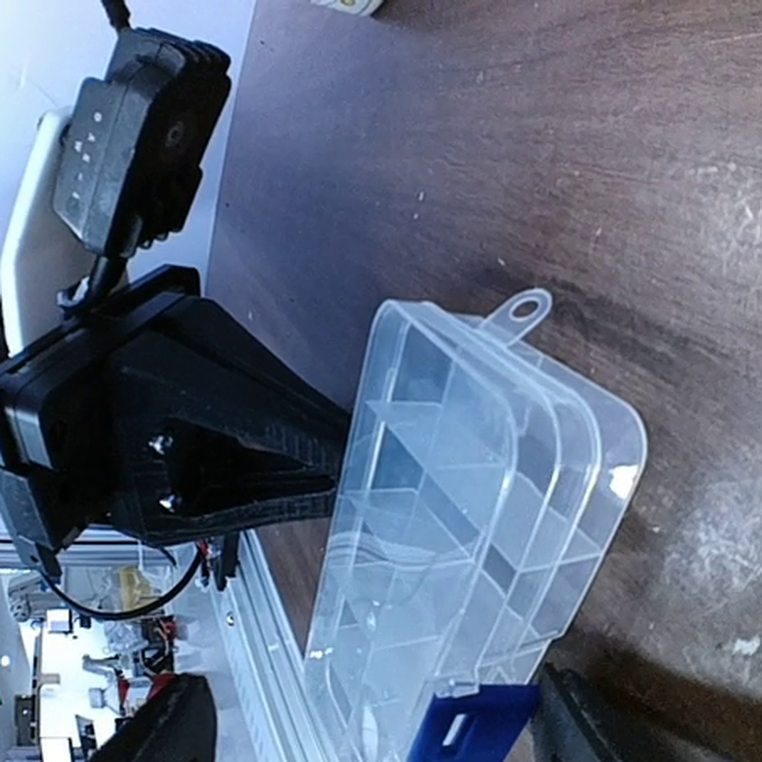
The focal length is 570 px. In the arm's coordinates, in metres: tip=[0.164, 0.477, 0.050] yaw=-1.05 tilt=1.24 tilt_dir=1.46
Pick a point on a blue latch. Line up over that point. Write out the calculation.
Blue latch: at (468, 732)
Where the gripper would land: (468, 687)
Offset right in the picture ≈ 0.008 m
Offset up in the picture ≈ -0.006 m
Picture right, in the arm's axes = (cos(yaw), sin(yaw)) = (cos(-1.05), sin(-1.05)) = (0.498, -0.867)
Picture up, in the arm's axes = (-sin(yaw), cos(yaw)) = (0.867, 0.498)
Move = offset right × picture right + offset up × picture up = 0.008 × (0.498, -0.867) + (-0.006) × (0.867, 0.498) = (-0.001, -0.010) m
Target = tip + move = (0.164, 0.477) + (-0.001, -0.010) = (0.163, 0.467) m
Length of the move = √((-0.001)² + (-0.010)²) = 0.010 m
Lined up before the move (within 0.02 m)? 0.010 < 0.02, so yes
